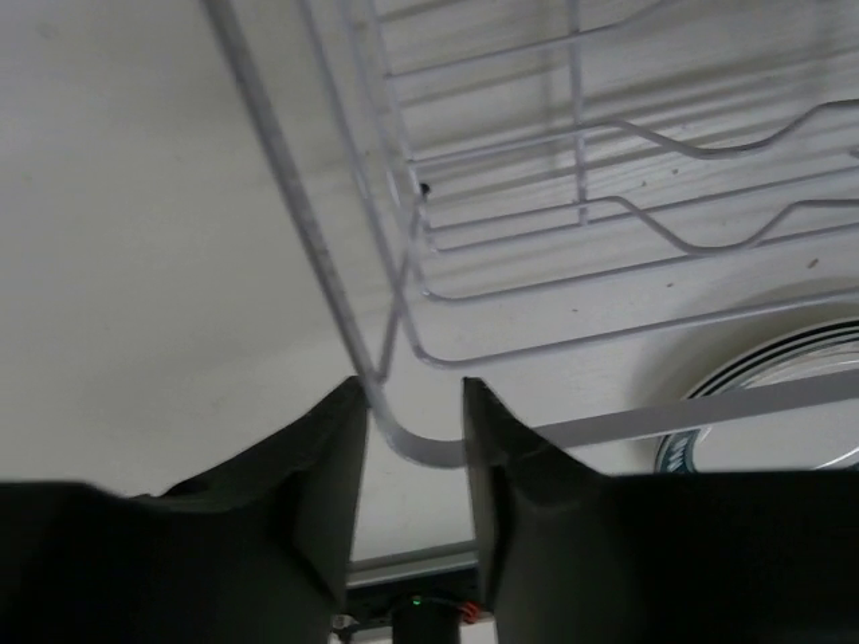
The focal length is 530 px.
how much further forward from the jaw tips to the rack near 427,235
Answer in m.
Still 0.10 meters.
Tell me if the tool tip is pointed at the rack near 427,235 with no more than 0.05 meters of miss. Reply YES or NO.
YES
